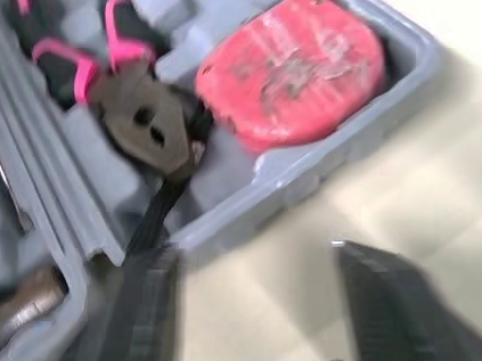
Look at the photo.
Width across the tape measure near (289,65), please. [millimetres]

Approximately 54mm.

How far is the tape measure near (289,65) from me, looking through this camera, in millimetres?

Approximately 144mm.

